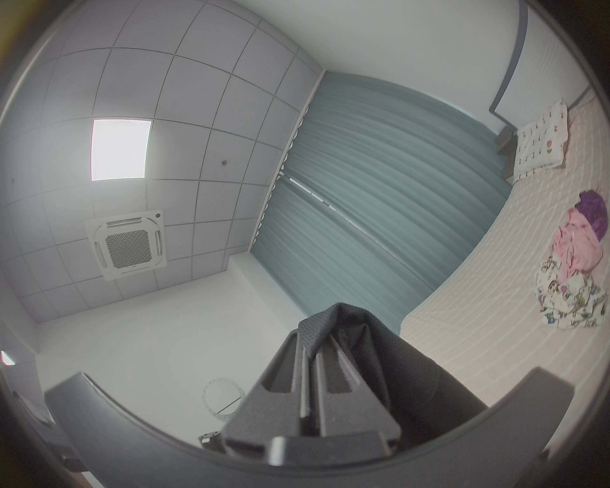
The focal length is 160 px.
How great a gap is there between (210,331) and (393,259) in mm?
2632

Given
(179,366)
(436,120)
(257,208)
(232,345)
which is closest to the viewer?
(436,120)

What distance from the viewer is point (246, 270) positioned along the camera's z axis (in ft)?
9.177

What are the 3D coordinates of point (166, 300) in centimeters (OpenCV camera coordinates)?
(-216.0, 86.8, 203.7)

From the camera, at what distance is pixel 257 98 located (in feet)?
4.711

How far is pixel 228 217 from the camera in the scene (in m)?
2.341

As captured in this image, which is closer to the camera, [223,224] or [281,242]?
[223,224]

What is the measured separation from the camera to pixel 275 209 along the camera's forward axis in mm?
2627

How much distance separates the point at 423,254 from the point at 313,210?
143.9 centimetres

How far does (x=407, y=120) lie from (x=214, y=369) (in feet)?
12.174

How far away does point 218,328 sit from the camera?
2.126m

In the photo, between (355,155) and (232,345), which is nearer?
(355,155)

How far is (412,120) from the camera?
126.3cm

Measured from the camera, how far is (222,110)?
51.10 inches

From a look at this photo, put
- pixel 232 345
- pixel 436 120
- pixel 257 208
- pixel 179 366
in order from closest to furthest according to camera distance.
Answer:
pixel 436 120
pixel 179 366
pixel 232 345
pixel 257 208

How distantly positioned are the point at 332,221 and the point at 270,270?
4.913 feet

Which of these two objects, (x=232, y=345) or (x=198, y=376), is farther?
(x=232, y=345)

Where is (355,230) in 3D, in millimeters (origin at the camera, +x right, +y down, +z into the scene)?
(602, -162, 1885)

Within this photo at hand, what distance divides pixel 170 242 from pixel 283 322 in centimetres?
196.0

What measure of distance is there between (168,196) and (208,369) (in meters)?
2.165

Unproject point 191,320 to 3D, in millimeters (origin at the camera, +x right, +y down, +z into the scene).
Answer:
(-1681, 1129, 2028)

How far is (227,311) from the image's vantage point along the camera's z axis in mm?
2412

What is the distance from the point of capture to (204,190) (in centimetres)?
177.7
